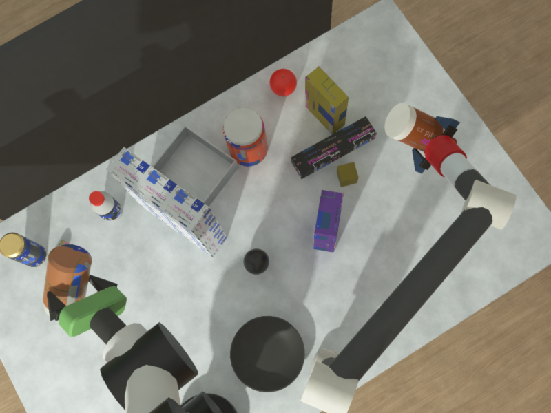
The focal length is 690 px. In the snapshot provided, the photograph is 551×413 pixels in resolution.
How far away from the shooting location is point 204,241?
1.37 meters

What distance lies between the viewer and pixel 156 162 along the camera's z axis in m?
1.52

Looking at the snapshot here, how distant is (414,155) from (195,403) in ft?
2.00

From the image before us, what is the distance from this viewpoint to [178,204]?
1253 mm

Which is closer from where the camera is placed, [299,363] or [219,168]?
[299,363]

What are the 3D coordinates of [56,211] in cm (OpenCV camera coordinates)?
(-49.8, 1.2, 156.1)

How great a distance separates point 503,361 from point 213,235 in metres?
1.13

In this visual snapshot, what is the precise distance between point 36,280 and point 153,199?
0.44m

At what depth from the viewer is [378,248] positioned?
1.51 m

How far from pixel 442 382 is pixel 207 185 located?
1008 mm

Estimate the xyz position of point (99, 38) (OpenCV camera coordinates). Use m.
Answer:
(-0.409, -0.391, 1.594)

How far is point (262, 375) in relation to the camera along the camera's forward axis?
144.7 cm

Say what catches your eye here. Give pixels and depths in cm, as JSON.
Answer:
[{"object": "box", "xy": [168, 202], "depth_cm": 125.5}, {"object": "ball", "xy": [256, 261], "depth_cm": 145.5}, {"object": "block", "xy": [347, 174], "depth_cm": 150.3}]

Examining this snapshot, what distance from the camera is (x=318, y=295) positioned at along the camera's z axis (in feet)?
4.88

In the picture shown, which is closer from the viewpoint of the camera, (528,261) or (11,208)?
(528,261)

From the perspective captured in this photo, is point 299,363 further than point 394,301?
Yes

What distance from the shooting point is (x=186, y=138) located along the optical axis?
5.206ft

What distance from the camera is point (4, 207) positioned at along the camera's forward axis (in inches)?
81.57
